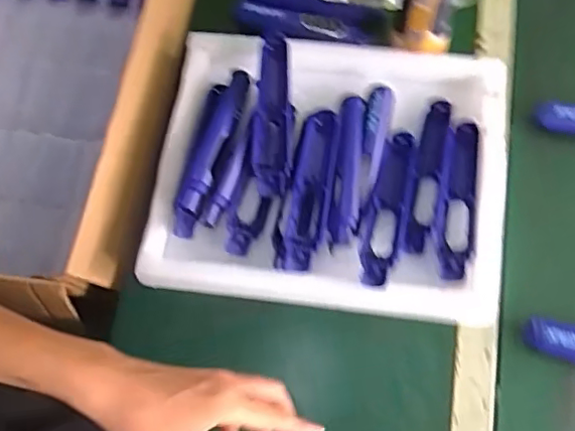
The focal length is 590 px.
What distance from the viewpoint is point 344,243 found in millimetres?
593

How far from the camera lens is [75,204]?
0.69 metres

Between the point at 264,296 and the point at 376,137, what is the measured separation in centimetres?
20.4

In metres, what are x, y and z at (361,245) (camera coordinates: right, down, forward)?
(0.074, 0.030, 0.591)

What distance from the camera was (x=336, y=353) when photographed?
603mm

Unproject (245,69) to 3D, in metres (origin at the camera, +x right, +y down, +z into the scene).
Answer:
(-0.047, -0.161, 0.656)

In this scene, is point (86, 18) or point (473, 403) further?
point (86, 18)

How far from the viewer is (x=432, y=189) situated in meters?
0.61

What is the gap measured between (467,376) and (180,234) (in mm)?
320

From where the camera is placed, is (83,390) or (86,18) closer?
(83,390)

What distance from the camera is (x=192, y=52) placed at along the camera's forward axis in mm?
669

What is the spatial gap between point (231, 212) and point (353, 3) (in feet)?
0.97

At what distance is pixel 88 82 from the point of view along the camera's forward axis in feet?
2.38

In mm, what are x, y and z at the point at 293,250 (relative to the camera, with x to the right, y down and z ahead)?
(6, 34, 584)

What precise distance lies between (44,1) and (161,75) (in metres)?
0.23

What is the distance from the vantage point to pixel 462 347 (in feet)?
1.91

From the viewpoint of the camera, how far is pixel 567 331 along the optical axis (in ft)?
1.85

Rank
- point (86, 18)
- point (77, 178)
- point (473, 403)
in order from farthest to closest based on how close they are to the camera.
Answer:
1. point (86, 18)
2. point (77, 178)
3. point (473, 403)

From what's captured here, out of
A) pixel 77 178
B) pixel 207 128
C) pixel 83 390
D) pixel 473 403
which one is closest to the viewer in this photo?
pixel 83 390

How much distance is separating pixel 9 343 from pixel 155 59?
0.41m

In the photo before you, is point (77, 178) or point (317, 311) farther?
point (77, 178)

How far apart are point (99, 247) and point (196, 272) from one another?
0.11 meters

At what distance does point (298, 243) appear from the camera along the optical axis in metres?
0.58
